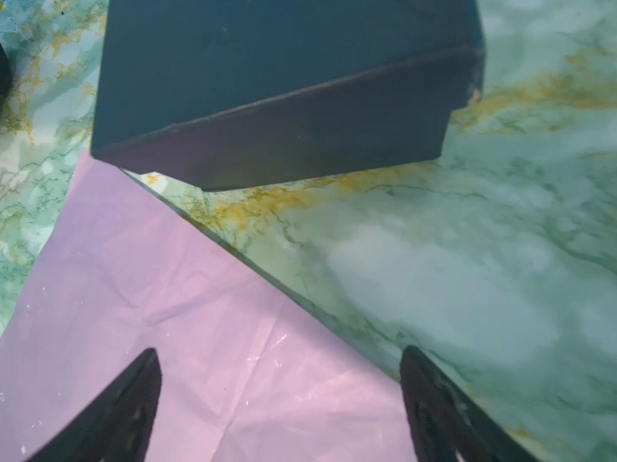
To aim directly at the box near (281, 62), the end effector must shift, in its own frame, up.
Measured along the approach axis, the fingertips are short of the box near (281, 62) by 3.1 cm.
